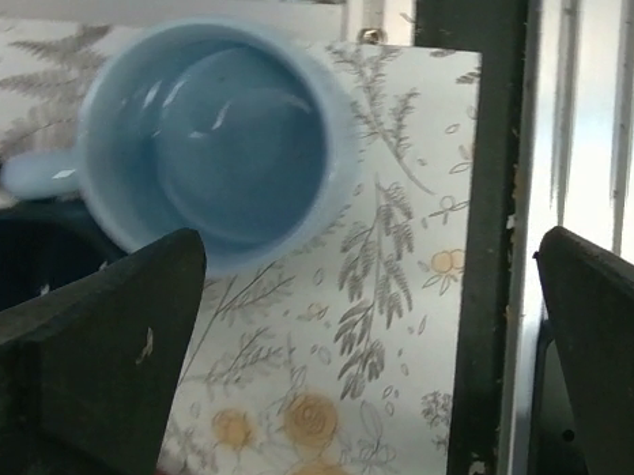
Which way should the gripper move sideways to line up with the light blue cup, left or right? left
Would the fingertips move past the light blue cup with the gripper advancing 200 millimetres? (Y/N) Y
